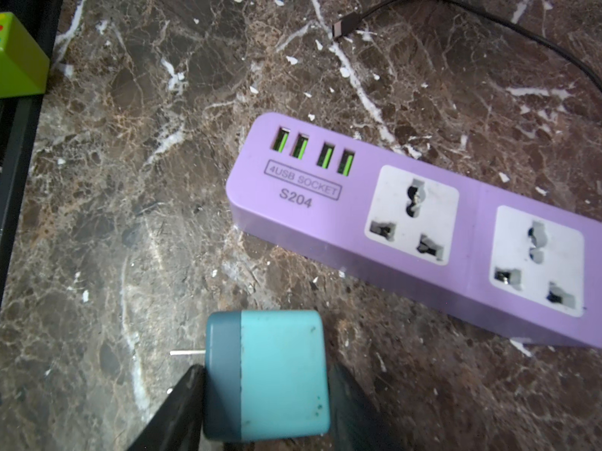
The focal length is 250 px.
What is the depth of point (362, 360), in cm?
11.5
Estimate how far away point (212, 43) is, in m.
0.175
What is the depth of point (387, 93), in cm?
16.1
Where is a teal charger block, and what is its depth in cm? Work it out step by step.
Location: (266, 386)
Endpoints: (207, 376), (326, 375)
Apparent size = √((326 - 207)² + (376 - 375)²) = 119 px
Actual size ≈ 4.1 cm
Distance from the camera = focal length × actual size / apparent size = 250 × 4.1 / 119 = 8.6 cm
